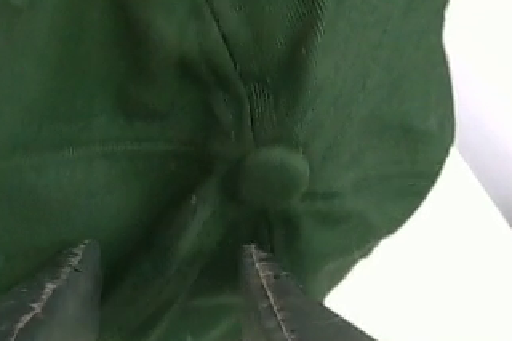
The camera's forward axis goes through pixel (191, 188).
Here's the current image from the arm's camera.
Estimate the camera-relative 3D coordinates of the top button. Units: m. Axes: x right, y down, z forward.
(0.018, -0.003, 0.139)
